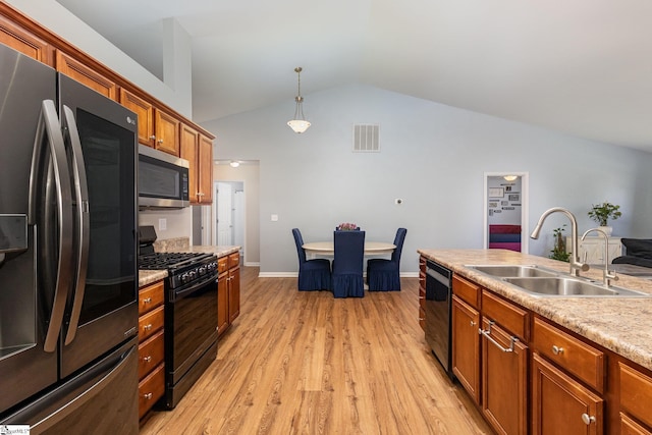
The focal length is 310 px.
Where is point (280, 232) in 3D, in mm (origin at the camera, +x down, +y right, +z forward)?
(293, -868, 5844)

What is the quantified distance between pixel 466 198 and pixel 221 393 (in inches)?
208

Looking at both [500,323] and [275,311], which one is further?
[275,311]

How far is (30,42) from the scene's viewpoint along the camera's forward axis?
4.28 feet

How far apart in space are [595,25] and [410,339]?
3.43 m

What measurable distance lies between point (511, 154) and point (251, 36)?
5066mm

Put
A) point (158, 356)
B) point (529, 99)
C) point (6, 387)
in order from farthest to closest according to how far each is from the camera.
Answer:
point (529, 99) → point (158, 356) → point (6, 387)

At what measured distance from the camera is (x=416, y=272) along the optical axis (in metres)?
5.85

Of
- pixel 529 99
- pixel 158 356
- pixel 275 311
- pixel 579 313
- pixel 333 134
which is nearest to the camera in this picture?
pixel 579 313

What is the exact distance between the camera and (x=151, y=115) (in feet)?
7.47

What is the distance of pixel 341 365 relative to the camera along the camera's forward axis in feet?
8.14

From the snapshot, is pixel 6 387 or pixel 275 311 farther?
pixel 275 311

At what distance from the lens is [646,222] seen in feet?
18.9

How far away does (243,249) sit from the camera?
716cm

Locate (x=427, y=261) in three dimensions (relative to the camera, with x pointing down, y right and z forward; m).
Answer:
(0.40, 0.93, 2.79)

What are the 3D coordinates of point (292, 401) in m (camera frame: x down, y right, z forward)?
(1.21, -0.22, 2.00)

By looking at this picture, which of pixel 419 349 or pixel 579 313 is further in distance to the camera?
pixel 419 349

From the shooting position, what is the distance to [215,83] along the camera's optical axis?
175 inches

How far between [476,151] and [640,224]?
3.37m

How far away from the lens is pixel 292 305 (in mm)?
4117

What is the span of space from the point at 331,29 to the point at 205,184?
246cm

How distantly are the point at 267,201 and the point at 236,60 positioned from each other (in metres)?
2.54

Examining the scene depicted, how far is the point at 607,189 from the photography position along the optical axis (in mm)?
5785
